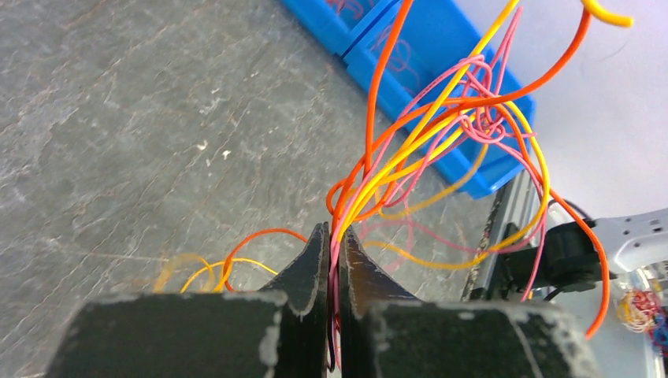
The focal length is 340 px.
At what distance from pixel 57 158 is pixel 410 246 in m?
0.388

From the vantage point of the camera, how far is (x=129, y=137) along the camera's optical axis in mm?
305

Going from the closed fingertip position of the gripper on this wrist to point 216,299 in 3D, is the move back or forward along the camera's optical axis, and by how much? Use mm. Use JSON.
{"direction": "back", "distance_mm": 115}

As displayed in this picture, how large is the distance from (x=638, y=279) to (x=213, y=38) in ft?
3.351

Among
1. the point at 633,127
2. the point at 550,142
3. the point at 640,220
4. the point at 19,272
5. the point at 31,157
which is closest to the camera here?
the point at 19,272

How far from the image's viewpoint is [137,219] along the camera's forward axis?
0.933ft

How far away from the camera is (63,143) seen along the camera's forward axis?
27.3 centimetres

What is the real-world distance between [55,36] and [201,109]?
0.133 m

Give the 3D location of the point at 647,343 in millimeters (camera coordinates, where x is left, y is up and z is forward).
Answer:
(-726, -364, 792)

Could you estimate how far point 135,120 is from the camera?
0.313 meters

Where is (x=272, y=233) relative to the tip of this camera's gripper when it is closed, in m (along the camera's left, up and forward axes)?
(0.067, -0.026, 0.202)

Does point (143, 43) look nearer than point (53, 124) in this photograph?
No

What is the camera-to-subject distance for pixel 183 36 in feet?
1.239

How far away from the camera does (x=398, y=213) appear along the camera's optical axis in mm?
472

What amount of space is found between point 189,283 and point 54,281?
9.1 centimetres

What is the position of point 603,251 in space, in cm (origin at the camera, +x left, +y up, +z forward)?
(-34.4, -8.1, 43.6)

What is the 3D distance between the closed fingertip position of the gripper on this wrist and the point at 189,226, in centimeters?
20.7

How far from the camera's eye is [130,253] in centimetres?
27.2

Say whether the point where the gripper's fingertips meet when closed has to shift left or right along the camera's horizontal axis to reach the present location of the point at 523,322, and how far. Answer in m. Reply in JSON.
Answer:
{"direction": "right", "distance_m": 0.020}

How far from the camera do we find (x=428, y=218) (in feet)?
1.664

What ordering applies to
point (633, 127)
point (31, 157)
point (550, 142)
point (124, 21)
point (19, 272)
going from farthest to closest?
point (550, 142) → point (633, 127) → point (124, 21) → point (31, 157) → point (19, 272)

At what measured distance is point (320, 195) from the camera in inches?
15.96

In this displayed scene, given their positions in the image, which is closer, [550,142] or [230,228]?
[230,228]

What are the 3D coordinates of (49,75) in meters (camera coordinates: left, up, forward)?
(0.247, 0.097, 0.286)

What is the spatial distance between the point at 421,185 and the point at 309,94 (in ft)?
0.722

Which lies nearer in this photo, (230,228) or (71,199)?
(71,199)
